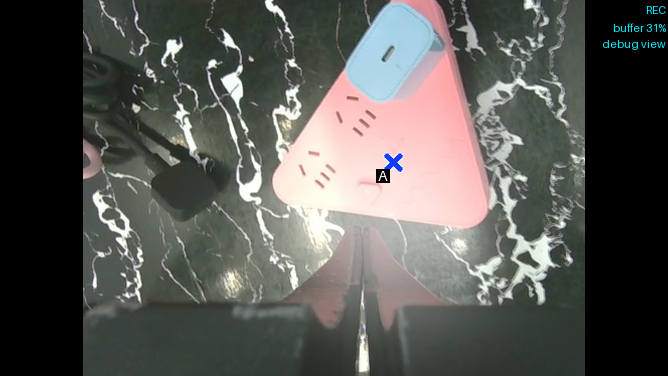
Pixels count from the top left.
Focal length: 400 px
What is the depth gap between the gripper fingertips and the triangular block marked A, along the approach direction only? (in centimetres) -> 7.7 centimeters
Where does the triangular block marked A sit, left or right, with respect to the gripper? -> right
